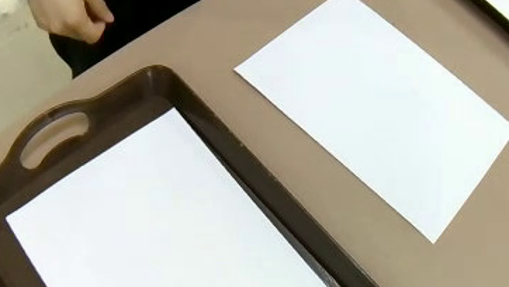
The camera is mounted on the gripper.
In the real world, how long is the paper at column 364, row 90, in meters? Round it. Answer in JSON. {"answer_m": 0.29}
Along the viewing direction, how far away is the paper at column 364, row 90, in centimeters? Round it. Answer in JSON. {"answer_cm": 59}
